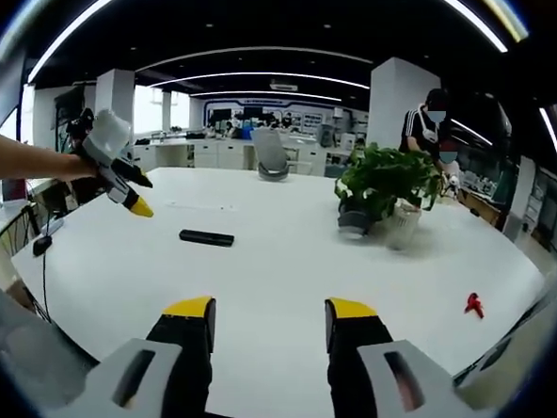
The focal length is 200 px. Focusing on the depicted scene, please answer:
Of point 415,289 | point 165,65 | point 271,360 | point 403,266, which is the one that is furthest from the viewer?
point 165,65

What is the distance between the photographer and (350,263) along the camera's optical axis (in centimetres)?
45.6

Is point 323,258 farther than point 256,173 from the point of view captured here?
No

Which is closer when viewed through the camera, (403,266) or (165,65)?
(403,266)

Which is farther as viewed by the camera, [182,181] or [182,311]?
[182,181]

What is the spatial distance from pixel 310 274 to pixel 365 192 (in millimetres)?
331

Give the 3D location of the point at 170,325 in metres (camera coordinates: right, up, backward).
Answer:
(-0.048, -0.053, -0.069)

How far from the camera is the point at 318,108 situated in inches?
178.07

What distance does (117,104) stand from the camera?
2613 mm

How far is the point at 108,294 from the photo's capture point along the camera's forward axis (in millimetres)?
262

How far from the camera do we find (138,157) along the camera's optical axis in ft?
8.667

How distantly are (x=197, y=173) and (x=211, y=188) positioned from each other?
0.302 metres

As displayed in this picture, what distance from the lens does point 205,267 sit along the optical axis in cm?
39.8

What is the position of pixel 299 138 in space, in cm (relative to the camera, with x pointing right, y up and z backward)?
(33.5, 109.1, -296.1)

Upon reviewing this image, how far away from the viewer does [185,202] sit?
2.291 feet

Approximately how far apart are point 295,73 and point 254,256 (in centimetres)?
439.3

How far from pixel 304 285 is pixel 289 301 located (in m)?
0.055

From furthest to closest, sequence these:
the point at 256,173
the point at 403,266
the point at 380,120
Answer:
the point at 380,120, the point at 256,173, the point at 403,266

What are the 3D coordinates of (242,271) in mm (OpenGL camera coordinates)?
(-76, -132, -402)

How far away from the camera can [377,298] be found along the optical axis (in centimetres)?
34.5

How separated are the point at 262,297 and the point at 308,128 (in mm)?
4851

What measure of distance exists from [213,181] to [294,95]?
4.588m

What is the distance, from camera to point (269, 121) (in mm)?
4466
